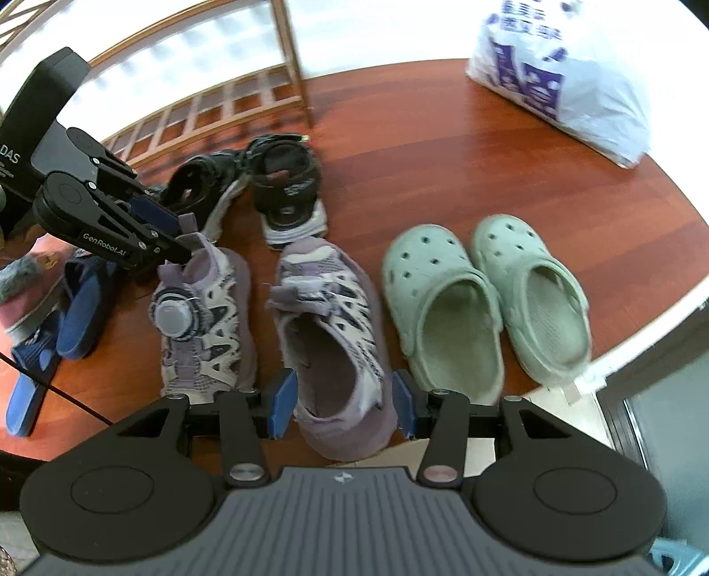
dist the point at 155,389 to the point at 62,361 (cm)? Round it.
Roughly 18 cm.
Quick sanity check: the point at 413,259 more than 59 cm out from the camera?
No
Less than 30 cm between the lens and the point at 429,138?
No
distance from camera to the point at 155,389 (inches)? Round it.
Depth: 11 in.
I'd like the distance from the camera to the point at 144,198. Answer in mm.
233 mm.
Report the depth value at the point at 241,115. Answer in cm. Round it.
Its depth is about 44 cm.
